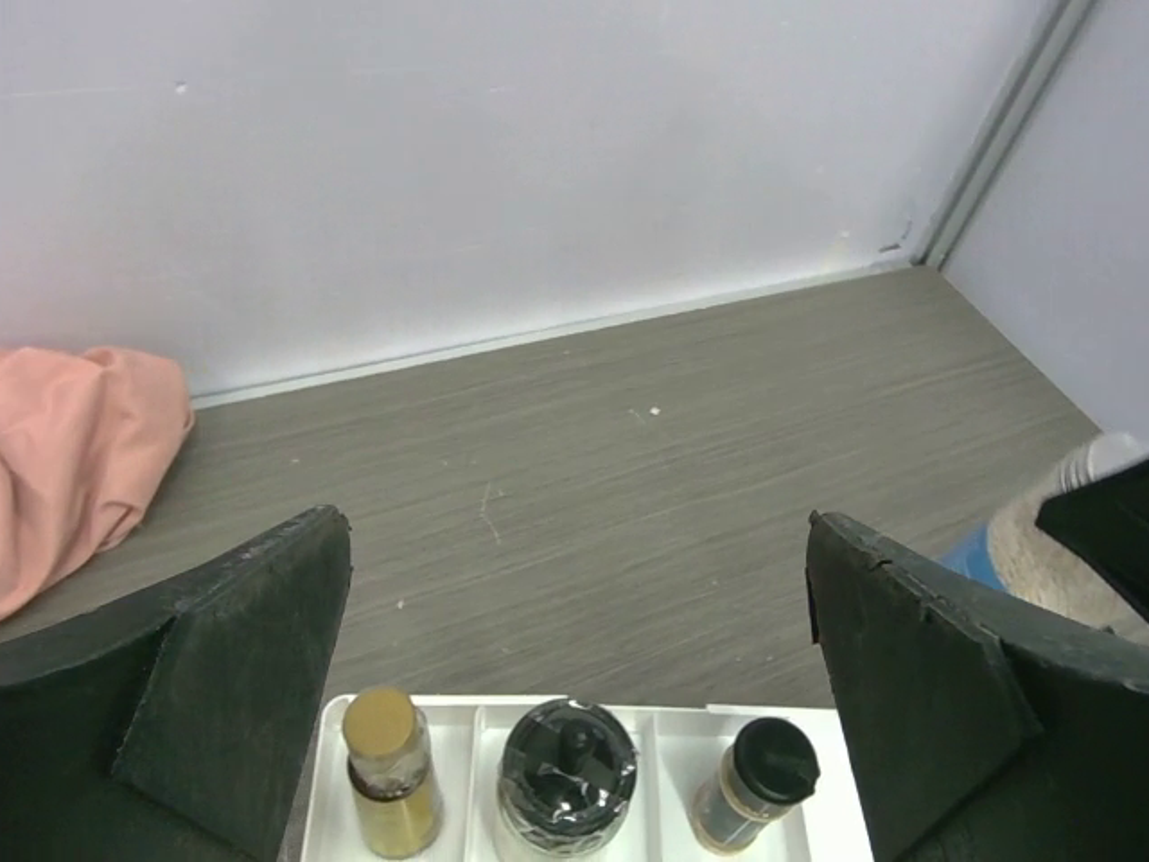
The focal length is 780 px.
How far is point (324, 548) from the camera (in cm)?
13.3
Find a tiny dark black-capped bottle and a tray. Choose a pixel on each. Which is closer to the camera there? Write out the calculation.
Tiny dark black-capped bottle: pixel (762, 782), depth ≈ 35.7 cm
Tray: pixel (683, 737), depth ≈ 47.0 cm
Comparison: 35.7 < 47.0
Closer to the camera: tiny dark black-capped bottle
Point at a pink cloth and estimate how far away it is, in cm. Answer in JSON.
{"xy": [6, 448], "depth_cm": 45.7}
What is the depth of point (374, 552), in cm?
53.1
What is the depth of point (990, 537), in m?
0.337
